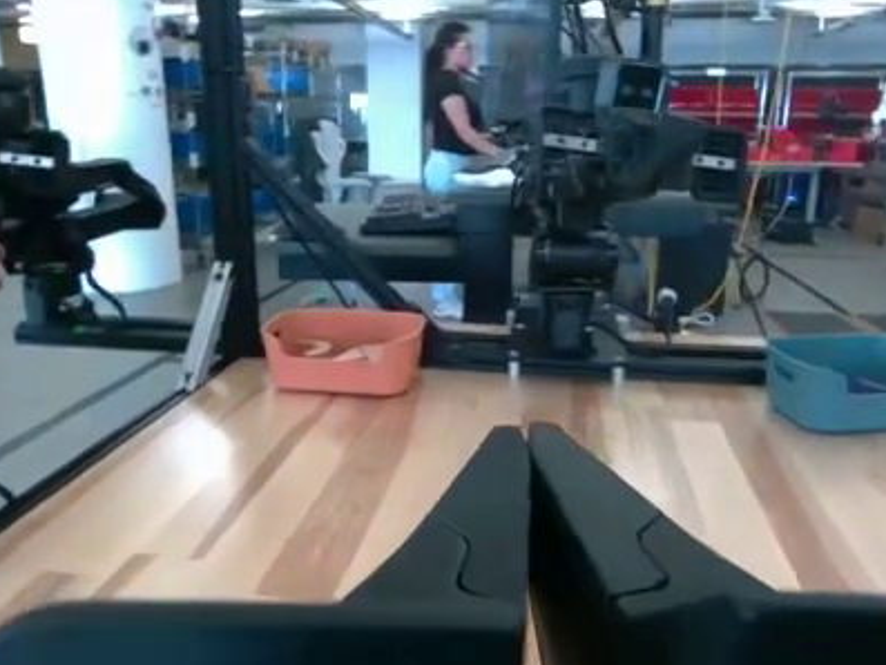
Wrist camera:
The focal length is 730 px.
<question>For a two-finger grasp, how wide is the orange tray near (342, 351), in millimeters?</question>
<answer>151 millimeters</answer>
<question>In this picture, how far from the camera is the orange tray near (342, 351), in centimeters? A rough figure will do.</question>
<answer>77 centimeters</answer>
